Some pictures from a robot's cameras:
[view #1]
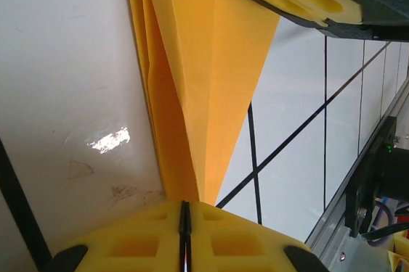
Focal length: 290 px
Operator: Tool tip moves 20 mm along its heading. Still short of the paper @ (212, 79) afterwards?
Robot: Yes.
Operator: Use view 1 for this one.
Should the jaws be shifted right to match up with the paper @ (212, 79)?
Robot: Yes.
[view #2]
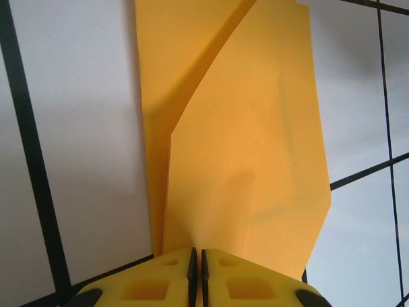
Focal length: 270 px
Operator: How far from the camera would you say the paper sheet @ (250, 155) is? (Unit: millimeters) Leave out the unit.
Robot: 108
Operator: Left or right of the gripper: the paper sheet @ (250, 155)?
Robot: right
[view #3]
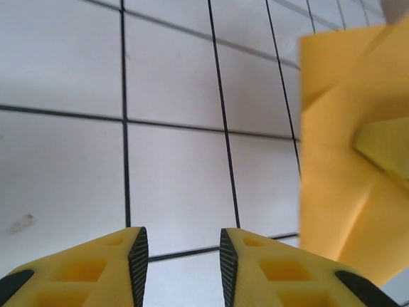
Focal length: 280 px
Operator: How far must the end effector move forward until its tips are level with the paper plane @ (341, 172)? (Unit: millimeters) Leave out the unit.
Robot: 68
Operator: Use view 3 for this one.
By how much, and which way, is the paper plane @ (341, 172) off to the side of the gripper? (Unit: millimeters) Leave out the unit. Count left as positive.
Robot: -91
